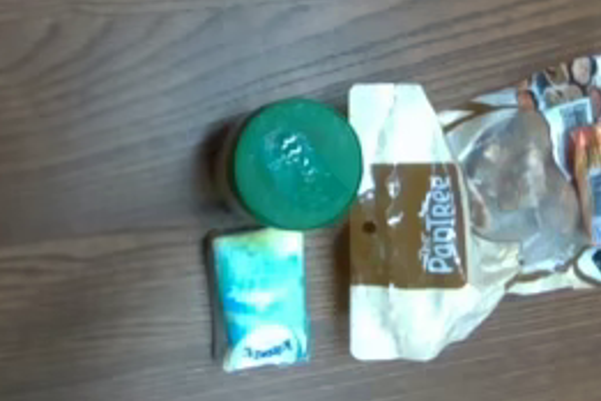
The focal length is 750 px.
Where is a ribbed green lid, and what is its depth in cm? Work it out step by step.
Position in the image: (295, 150)
Endpoints: (231, 164), (360, 164)
Size in pixels = 360 - 231 = 129 px
Real size ≈ 6.5 cm
Depth = focal length * real size / size in pixels = 750 * 6.5 / 129 = 37.8 cm
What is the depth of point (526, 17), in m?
0.511
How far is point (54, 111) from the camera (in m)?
0.422
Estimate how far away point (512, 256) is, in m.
0.452
